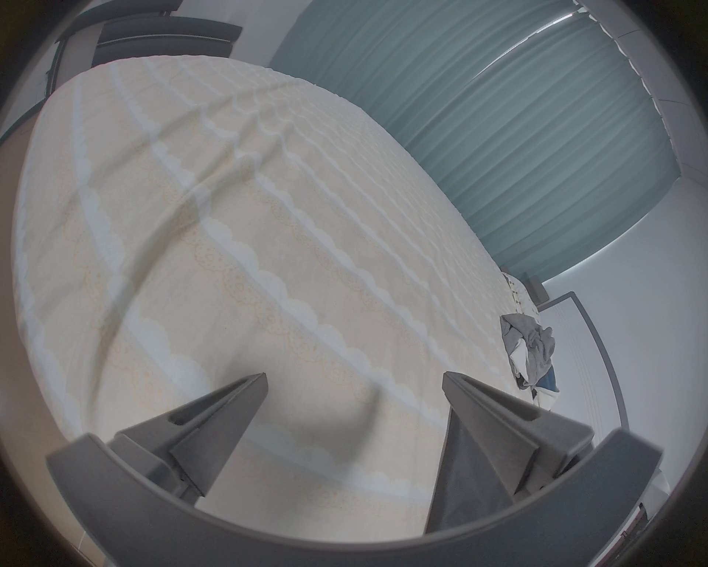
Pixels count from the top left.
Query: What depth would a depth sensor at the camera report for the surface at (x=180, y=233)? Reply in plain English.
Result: In this image, the depth of the surface at (x=180, y=233) is roughly 96 millimeters.
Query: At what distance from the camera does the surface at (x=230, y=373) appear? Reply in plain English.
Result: The depth of the surface at (x=230, y=373) is 86 millimeters.
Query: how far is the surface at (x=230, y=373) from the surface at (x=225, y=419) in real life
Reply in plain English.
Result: Measured in 3D, the distance from the surface at (x=225, y=419) to the surface at (x=230, y=373) is 38 millimeters.
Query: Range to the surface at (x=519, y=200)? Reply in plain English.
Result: Looking through the camera, the surface at (x=519, y=200) is about 1085 millimeters away.
